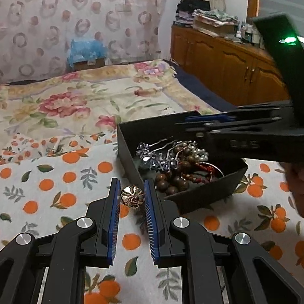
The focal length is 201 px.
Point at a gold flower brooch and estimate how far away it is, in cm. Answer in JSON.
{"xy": [131, 194], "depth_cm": 12.5}
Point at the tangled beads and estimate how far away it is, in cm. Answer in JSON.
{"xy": [174, 178], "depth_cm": 24.1}
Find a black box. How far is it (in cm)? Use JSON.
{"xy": [204, 193], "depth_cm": 20.3}
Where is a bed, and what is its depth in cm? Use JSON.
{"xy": [81, 105], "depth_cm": 98.6}
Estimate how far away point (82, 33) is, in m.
1.76
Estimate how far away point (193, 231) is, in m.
0.07
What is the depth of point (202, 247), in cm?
6.3
